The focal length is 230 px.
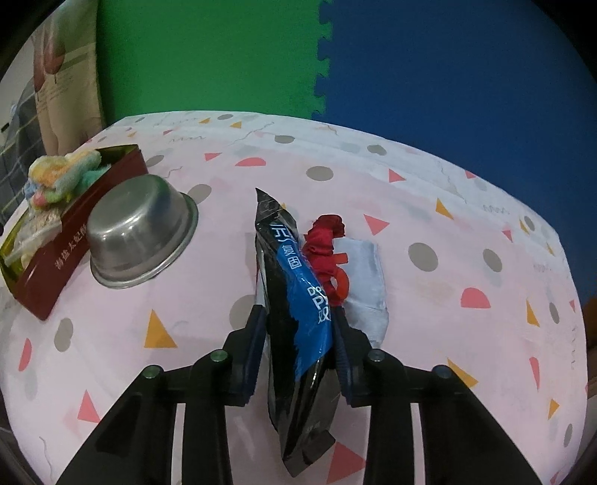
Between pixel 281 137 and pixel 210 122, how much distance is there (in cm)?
16.4

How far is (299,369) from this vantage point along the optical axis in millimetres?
90

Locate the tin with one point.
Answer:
[75,239]

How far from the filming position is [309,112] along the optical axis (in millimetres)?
368

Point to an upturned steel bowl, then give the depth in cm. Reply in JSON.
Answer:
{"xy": [142, 235], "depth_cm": 14.8}

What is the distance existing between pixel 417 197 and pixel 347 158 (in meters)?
0.104

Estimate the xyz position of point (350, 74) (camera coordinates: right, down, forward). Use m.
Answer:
(0.089, -0.293, 0.288)

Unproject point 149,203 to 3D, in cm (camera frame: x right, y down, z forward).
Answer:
(-11.9, -4.0, 15.4)

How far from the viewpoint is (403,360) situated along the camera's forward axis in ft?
0.416

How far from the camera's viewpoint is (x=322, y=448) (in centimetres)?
8.4

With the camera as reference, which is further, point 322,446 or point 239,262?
point 239,262

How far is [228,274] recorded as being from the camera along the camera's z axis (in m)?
0.164

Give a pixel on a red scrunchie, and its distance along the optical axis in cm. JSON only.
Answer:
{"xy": [325, 246], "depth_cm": 15.1}

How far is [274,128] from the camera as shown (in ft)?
1.093

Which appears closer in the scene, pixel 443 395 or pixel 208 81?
pixel 443 395

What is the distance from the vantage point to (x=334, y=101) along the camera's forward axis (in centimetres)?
33.5

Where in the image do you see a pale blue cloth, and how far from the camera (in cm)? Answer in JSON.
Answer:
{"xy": [364, 276], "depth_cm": 15.0}

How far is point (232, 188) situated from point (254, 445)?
225 mm

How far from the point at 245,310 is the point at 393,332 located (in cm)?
10.1

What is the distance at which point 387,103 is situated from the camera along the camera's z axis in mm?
299

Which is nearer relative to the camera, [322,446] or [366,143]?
[322,446]
